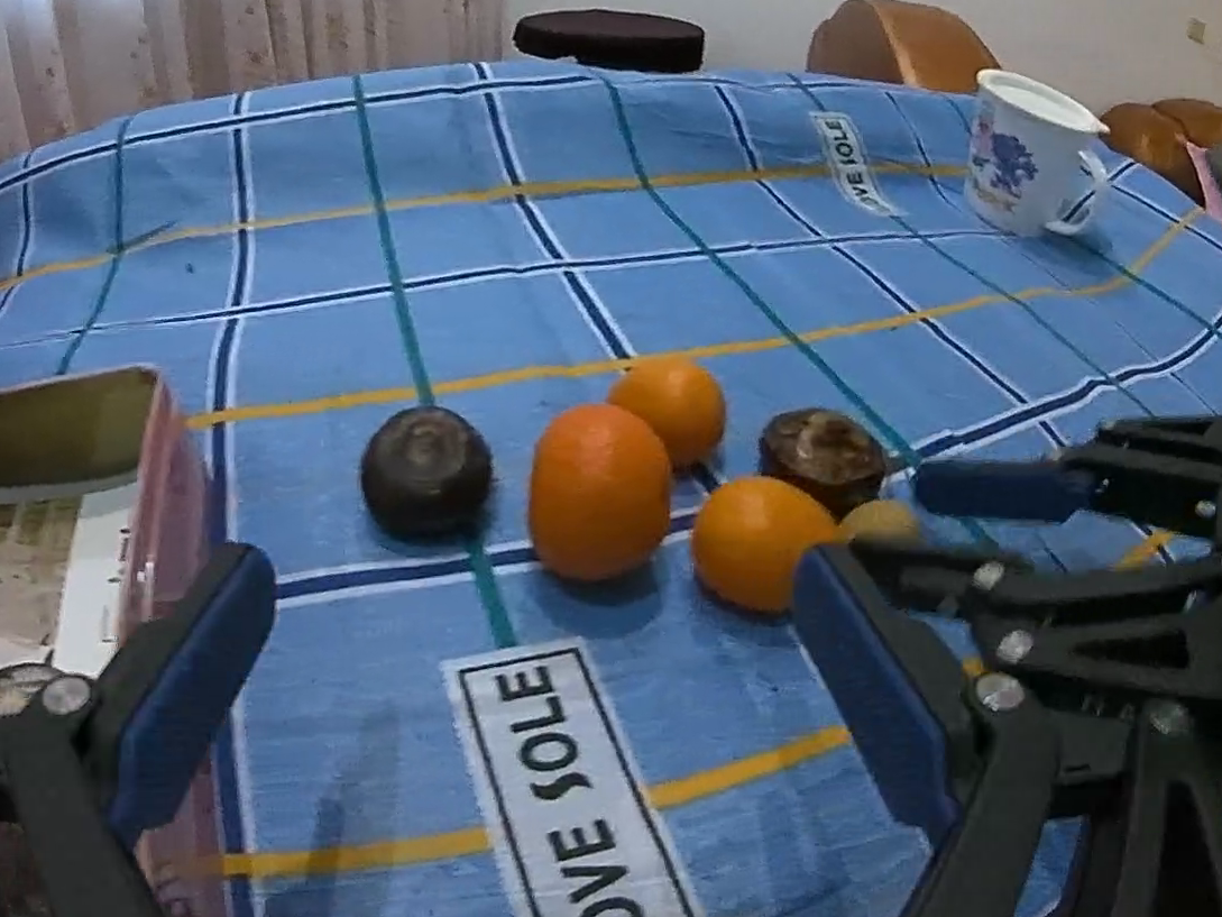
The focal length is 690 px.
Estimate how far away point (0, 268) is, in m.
0.331
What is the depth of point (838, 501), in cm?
19.0
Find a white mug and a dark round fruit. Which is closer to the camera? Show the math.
White mug: at (1027, 153), depth ≈ 35.1 cm
Dark round fruit: at (428, 467), depth ≈ 19.1 cm
Comparison: 19.1 < 35.1
Closer: dark round fruit
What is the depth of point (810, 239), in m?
0.353
